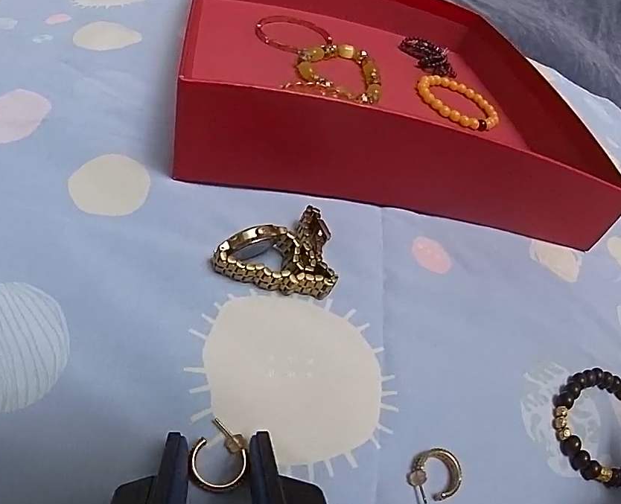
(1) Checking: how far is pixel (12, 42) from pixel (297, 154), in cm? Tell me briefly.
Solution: approx 22.3 cm
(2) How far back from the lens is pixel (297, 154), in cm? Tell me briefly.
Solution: Estimated at 17.8 cm.
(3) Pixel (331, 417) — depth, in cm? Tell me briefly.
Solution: 13.6 cm.
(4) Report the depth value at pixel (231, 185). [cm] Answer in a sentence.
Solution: Its depth is about 18.7 cm.
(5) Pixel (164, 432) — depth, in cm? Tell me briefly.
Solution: Roughly 11.7 cm from the viewpoint.
